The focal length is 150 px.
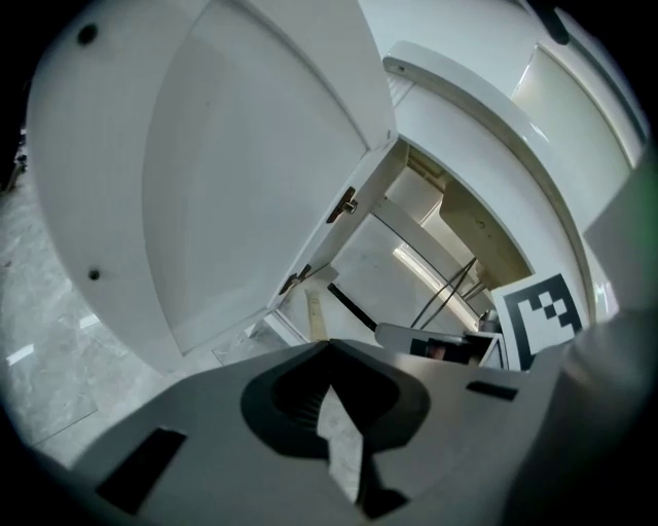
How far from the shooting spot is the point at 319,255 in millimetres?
462

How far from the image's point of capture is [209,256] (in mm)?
102

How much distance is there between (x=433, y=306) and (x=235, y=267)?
2.372ft

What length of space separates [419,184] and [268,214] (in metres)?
0.640

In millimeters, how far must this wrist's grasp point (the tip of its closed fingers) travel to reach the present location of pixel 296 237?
134

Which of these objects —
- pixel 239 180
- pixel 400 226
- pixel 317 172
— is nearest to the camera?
pixel 239 180

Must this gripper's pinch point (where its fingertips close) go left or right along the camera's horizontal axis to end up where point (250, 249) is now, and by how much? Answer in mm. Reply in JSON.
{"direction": "left", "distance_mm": 84}

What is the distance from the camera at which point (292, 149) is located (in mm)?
89

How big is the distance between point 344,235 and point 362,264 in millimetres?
234

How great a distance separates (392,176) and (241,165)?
0.539 m

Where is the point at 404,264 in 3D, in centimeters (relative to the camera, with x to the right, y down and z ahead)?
(34.3, 0.4, 66.0)

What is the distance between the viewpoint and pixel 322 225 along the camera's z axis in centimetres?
22.3

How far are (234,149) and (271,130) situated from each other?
0.024m

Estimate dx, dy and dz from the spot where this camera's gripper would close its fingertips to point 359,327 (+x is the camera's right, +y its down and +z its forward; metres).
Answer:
(0.100, 0.172, 0.411)

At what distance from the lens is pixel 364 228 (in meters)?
0.682

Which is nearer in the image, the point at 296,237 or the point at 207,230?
the point at 207,230

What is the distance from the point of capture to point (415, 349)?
0.388 ft

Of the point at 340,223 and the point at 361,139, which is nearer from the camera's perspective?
the point at 361,139

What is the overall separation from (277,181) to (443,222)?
68.9 centimetres

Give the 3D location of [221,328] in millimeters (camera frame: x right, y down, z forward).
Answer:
(-175, 106, 213)

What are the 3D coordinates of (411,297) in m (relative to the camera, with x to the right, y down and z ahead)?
(0.395, 0.161, 0.679)

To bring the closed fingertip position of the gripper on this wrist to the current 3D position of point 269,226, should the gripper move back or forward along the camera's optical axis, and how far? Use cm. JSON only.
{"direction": "forward", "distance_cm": 2.8}

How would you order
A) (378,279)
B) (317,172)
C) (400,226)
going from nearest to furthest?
(317,172) < (400,226) < (378,279)

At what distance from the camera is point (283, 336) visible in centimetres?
39.2

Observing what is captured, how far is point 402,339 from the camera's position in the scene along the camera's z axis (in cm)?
13.3

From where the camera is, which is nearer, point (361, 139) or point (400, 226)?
point (361, 139)

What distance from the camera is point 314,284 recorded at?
0.555 meters
